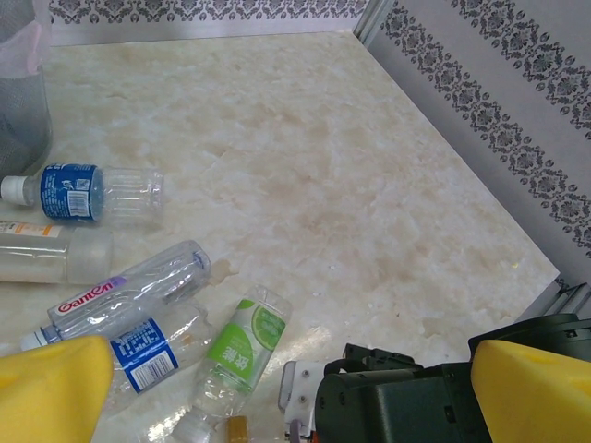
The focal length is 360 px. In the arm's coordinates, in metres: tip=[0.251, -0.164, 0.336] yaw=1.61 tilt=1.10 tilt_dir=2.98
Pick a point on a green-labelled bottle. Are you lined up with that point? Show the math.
Green-labelled bottle: pixel (242, 346)
Spot straight below the gripper: (169, 440)
Error right in the image: about 0.050 m
Error up in the image: about 0.078 m
Image right, in the arm's axes = (cos(yaw), sin(yaw)) = (cos(1.61), sin(1.61)) = (-0.039, 0.999)
Image up, in the arm's axes = (-sin(yaw), cos(yaw)) = (-0.999, -0.039)
Move = error right * image right + error up * image up = 0.050 * (-0.039, 0.999) + 0.078 * (-0.999, -0.039) = (-0.080, 0.047) m
Target = tip + move = (0.251, -0.164) + (-0.080, 0.047) = (0.171, -0.117) m
Length of the move = sqrt((-0.080)^2 + 0.047^2) = 0.093 m
Lined up (within 0.02 m)? 0.093 >= 0.02, so no
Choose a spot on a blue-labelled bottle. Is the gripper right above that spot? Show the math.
Blue-labelled bottle: pixel (83, 192)
Spot straight below the gripper: (169, 440)
Error right in the image: about -0.133 m
Error up in the image: about 0.215 m
Image right, in the arm's axes = (cos(yaw), sin(yaw)) = (cos(1.61), sin(1.61)) = (-0.039, 0.999)
Image up, in the arm's axes = (-sin(yaw), cos(yaw)) = (-0.999, -0.039)
Move = error right * image right + error up * image up = -0.133 * (-0.039, 0.999) + 0.215 * (-0.999, -0.039) = (-0.210, -0.141) m
Target = tip + move = (0.251, -0.164) + (-0.210, -0.141) = (0.041, -0.305) m
Length of the move = sqrt((-0.210)^2 + (-0.141)^2) = 0.253 m
Lined up (within 0.02 m)? 0.253 >= 0.02, so no
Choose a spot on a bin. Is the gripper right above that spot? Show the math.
Bin: pixel (20, 101)
Spot straight below the gripper: (169, 440)
Error right in the image: about -0.202 m
Error up in the image: about 0.269 m
Image right, in the arm's axes = (cos(yaw), sin(yaw)) = (cos(1.61), sin(1.61)) = (-0.039, 0.999)
Image up, in the arm's axes = (-sin(yaw), cos(yaw)) = (-0.999, -0.039)
Move = error right * image right + error up * image up = -0.202 * (-0.039, 0.999) + 0.269 * (-0.999, -0.039) = (-0.261, -0.212) m
Target = tip + move = (0.251, -0.164) + (-0.261, -0.212) = (-0.010, -0.376) m
Length of the move = sqrt((-0.261)^2 + (-0.212)^2) = 0.336 m
Lined up (within 0.02 m)? 0.336 >= 0.02, so no
